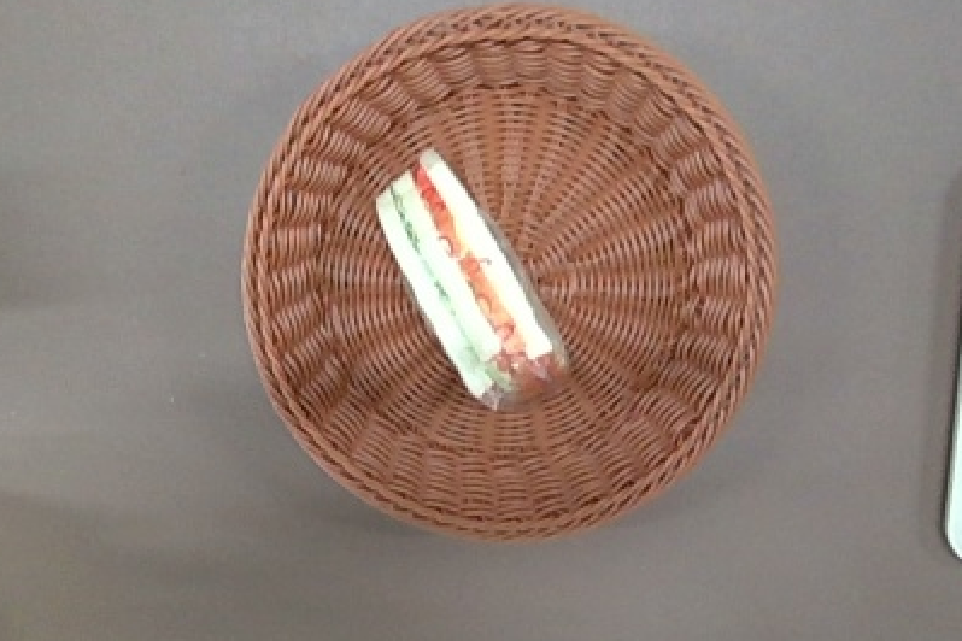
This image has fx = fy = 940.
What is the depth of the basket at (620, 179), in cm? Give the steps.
Real size ≈ 29.0 cm
Opposite edges: (509, 6), (509, 538)
Apparent size = 538 − 6 = 532 px
Depth = focal length × real size ÷ apparent size = 940 × 29.0 ÷ 532 = 51.2 cm
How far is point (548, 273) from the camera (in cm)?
54.9
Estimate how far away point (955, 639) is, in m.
0.625
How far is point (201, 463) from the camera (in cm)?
60.3
